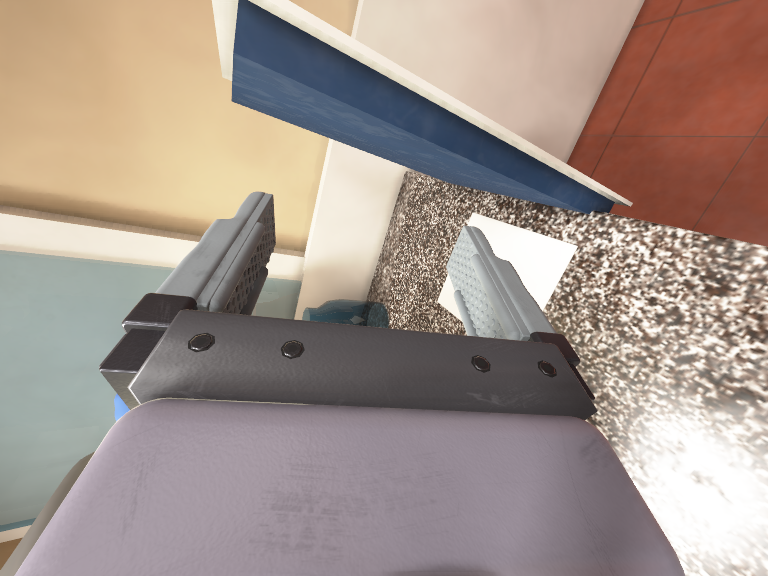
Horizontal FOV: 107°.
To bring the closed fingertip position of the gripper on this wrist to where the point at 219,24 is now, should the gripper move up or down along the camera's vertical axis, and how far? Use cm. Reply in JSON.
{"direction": "up", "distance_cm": 24.5}

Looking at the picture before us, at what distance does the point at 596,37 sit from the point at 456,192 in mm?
1111

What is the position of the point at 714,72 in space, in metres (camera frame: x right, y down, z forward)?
(1.210, -0.789, 1.045)

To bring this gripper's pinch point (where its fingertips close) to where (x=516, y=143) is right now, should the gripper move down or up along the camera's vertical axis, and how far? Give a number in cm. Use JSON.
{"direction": "up", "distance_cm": 16.3}

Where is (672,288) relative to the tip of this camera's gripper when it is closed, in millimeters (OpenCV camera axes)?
(446, 29, 283)

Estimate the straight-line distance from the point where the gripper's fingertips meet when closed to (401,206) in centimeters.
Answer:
100.6

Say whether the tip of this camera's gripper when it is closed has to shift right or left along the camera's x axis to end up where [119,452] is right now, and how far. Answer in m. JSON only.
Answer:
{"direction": "left", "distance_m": 0.030}

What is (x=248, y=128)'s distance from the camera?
36.31 inches

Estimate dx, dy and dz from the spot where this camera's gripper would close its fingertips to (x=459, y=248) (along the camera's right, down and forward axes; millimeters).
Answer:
(47, 8, -1)

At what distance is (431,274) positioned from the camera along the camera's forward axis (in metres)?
0.920

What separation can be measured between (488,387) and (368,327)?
0.030m

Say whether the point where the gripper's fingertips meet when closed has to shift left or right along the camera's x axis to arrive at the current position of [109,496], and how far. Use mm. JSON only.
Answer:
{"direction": "left", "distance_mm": 28}

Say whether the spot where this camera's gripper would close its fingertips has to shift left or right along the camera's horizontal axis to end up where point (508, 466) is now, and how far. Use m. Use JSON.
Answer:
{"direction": "right", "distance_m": 0.030}

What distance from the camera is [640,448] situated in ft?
1.471

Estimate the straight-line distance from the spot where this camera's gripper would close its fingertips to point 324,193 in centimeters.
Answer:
94.0

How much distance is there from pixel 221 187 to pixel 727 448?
1280 millimetres

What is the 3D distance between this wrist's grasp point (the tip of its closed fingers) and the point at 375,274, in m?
1.092

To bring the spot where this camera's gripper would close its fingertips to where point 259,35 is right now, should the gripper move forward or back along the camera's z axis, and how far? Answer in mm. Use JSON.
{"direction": "forward", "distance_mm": 86}

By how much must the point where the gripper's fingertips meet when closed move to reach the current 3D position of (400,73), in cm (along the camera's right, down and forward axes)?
(2.4, -17.9, 12.6)

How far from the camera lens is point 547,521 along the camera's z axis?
45mm
